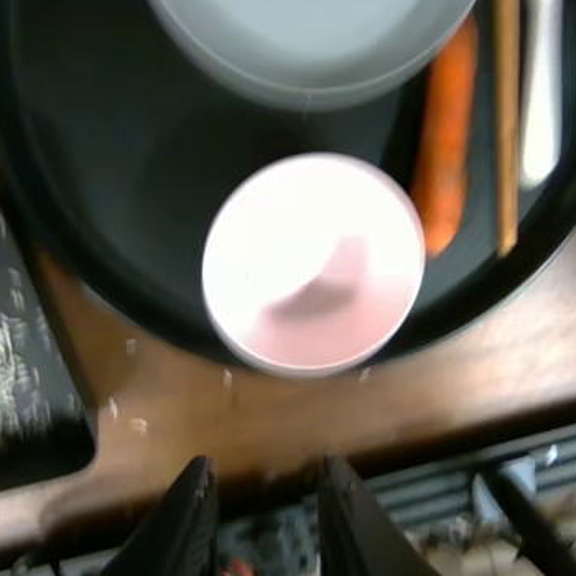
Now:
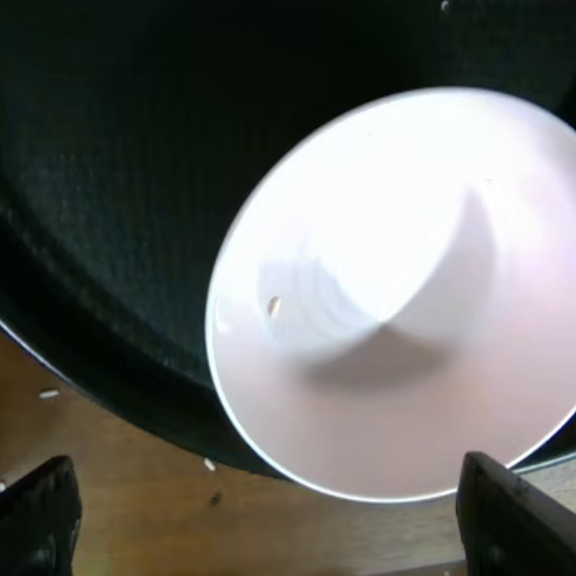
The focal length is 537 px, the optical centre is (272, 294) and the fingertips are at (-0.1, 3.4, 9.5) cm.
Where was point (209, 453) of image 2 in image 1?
[223, 367]
